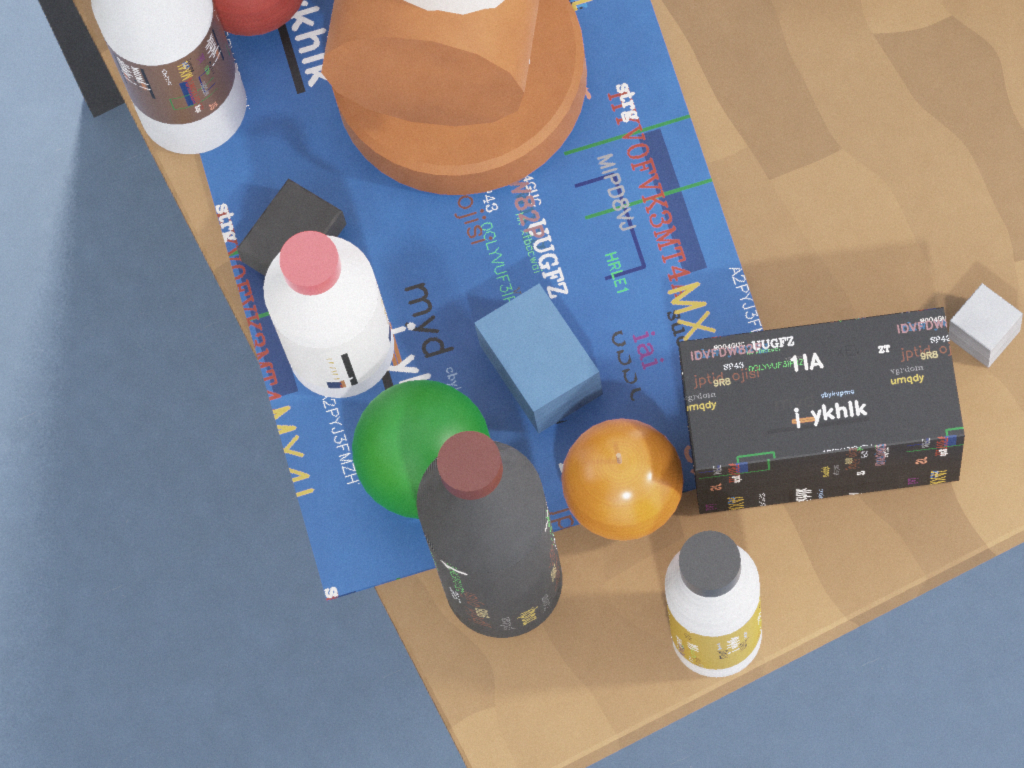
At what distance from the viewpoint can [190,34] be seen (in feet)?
5.881

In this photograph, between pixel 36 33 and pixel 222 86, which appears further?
pixel 36 33

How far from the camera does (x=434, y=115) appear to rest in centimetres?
182.0

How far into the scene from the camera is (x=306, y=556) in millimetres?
2558

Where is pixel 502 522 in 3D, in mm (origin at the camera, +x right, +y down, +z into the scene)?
(-5, 66, 1662)

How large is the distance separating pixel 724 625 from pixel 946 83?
0.365 meters

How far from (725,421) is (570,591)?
0.131 metres

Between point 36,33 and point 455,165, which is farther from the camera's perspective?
point 36,33

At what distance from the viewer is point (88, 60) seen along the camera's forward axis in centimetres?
261.1

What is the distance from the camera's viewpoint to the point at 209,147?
191.0cm

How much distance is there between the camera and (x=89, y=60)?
261.1 cm

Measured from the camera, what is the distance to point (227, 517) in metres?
2.573

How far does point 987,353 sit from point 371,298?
12.77 inches

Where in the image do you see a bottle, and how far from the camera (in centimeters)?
[329, 315], 176.6 centimeters

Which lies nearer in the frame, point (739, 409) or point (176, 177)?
point (739, 409)

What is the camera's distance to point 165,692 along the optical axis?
2.531 m

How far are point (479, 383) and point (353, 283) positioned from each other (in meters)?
0.118

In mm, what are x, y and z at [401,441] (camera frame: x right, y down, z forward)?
(-56, 29, 1771)
